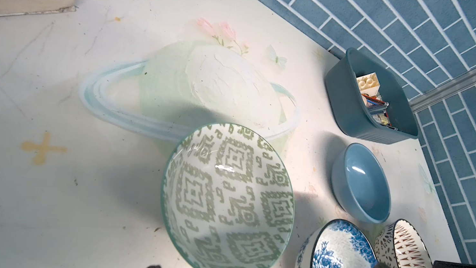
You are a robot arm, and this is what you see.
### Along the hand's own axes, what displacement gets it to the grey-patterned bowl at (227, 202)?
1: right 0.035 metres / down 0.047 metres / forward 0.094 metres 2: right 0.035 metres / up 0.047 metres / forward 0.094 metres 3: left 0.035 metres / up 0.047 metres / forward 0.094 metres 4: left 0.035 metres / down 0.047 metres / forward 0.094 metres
4

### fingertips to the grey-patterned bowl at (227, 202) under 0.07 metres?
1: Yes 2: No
2

